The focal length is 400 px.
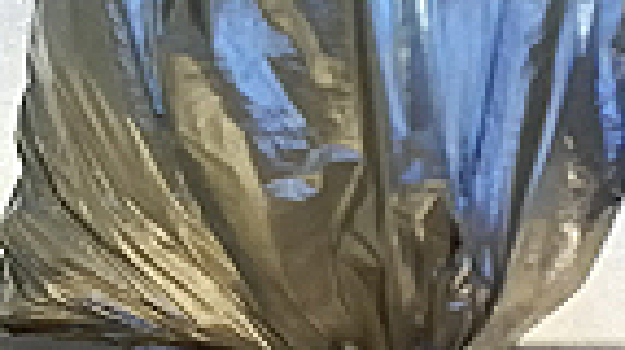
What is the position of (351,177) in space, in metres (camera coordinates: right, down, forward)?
(0.012, 0.001, 0.124)

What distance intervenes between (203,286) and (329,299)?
0.04 m

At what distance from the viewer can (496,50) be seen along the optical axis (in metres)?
0.12

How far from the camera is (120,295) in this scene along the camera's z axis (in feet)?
0.48

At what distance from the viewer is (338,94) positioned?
0.12 meters

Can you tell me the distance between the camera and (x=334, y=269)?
12.6 centimetres

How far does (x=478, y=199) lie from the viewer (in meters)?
0.13

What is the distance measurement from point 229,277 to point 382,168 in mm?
62

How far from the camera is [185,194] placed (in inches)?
5.11

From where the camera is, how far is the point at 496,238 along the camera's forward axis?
130 mm

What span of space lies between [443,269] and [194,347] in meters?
0.09

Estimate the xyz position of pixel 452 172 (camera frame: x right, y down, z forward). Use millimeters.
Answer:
(42, -1, 123)

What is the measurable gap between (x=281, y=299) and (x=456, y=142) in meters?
0.07

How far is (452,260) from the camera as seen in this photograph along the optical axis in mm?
126

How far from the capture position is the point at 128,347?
0.467 ft

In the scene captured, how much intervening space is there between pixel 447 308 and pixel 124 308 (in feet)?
0.38

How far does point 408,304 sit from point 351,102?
6.5 centimetres

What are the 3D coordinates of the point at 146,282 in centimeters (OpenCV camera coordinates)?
(-6.0, 3.8, 14.0)
